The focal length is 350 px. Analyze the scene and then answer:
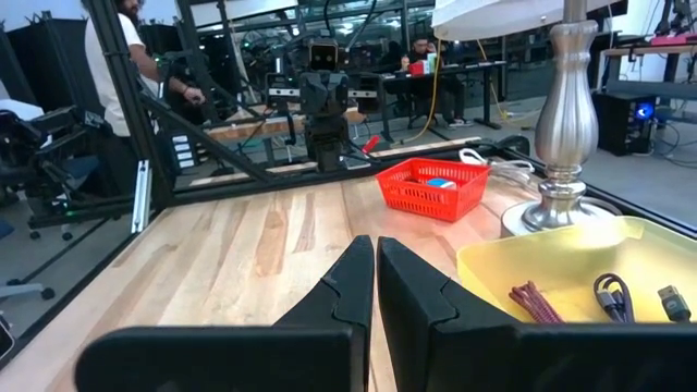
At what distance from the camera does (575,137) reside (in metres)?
0.35

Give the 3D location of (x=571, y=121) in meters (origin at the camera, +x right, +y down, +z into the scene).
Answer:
(0.227, -0.076, 0.353)

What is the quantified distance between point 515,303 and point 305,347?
0.35 meters

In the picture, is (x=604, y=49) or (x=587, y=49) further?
(x=604, y=49)

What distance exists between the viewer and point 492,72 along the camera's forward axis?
4540 mm

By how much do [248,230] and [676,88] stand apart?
11.448 ft

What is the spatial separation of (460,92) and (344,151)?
13.395ft

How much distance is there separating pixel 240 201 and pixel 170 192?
6.09 inches

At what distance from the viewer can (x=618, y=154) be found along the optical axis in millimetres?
2985

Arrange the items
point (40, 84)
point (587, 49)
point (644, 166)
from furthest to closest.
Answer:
point (40, 84) > point (644, 166) > point (587, 49)

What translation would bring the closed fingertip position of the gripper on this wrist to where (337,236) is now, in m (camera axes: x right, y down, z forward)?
(-0.023, 0.040, 0.412)

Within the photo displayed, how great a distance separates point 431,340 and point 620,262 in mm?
393

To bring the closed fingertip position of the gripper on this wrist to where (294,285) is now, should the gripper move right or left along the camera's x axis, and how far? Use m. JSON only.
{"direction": "left", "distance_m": 0.071}

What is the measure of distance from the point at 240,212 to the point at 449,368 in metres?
0.65

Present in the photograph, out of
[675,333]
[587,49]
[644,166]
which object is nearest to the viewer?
[675,333]

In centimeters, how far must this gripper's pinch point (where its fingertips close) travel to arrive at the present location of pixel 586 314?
30.1

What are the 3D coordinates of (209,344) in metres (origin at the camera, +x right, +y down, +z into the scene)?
(-0.013, 0.015, 0.035)

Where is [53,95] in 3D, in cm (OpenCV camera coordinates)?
(-267.2, -93.3, 321.3)

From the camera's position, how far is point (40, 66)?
10.345 feet

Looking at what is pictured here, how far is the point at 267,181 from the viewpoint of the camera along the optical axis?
0.76 m

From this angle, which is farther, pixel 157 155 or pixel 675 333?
pixel 157 155

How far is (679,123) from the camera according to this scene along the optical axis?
123.03 inches

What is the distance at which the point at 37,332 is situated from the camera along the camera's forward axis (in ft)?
1.31

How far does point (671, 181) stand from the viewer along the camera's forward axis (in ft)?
7.81

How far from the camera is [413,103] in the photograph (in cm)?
443.8

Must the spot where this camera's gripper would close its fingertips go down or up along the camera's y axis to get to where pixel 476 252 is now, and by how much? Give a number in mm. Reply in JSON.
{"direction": "down", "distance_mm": 32}

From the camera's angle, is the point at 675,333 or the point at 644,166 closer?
the point at 675,333
